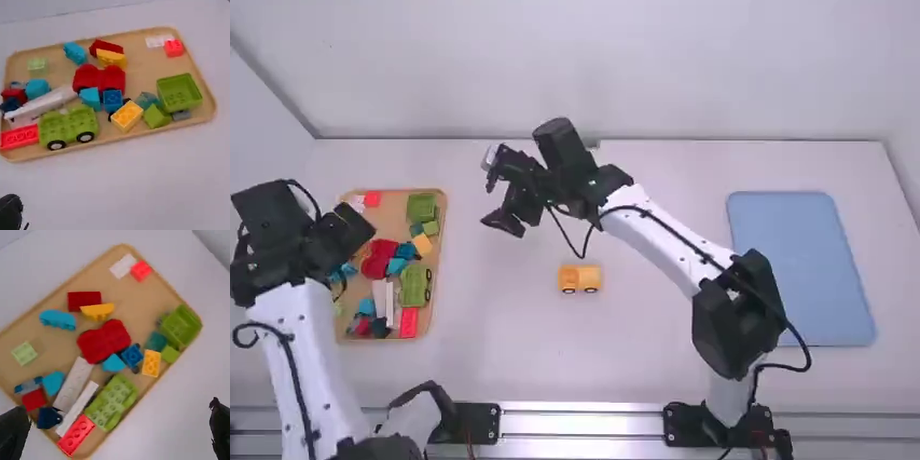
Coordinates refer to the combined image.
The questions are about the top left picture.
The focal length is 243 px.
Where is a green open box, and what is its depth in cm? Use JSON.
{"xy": [179, 94], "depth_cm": 42.8}
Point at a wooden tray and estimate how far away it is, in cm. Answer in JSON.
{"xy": [147, 34], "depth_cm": 55.7}
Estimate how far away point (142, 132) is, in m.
0.404
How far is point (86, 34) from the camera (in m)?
0.573
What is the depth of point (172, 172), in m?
0.374
